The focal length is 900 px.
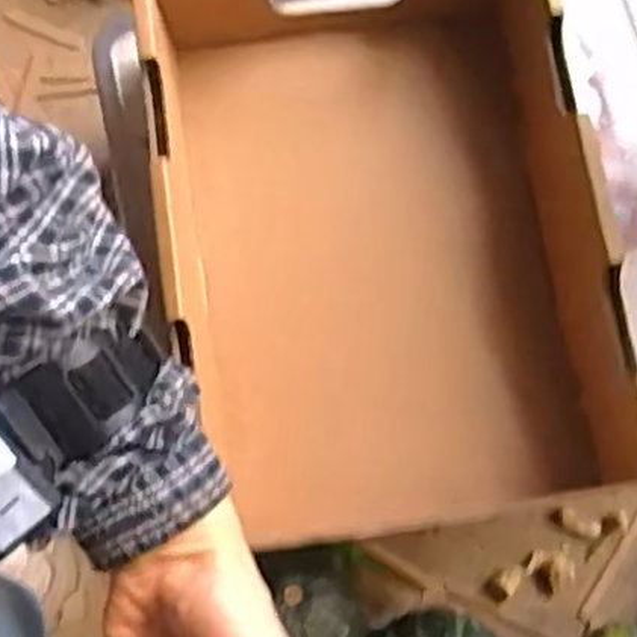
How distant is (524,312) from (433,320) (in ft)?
0.164

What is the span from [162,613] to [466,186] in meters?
0.290

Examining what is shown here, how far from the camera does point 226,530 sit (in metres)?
0.348

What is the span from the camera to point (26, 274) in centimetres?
30.6

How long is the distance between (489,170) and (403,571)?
0.242m

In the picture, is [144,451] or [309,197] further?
[309,197]

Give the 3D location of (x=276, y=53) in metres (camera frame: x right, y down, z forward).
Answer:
(-0.024, -0.152, 0.532)

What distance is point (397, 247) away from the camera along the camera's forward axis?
20.10 inches

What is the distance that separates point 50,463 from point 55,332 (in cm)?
5.0

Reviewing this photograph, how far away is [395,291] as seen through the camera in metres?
0.505

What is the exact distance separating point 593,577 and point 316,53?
0.353 meters

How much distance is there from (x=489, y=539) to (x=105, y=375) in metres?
0.296

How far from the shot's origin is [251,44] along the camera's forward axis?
53.7cm

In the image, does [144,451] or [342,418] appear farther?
[342,418]

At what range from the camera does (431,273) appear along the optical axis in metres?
0.505

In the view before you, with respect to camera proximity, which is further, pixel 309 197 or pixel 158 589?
pixel 309 197

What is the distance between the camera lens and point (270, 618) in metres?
0.334

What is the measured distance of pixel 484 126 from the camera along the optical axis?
515mm

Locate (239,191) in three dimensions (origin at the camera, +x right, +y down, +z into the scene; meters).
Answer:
(-0.044, -0.071, 0.517)

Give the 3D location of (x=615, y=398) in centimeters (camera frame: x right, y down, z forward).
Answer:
(14.1, 3.8, 41.9)

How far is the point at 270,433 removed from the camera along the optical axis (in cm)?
48.0
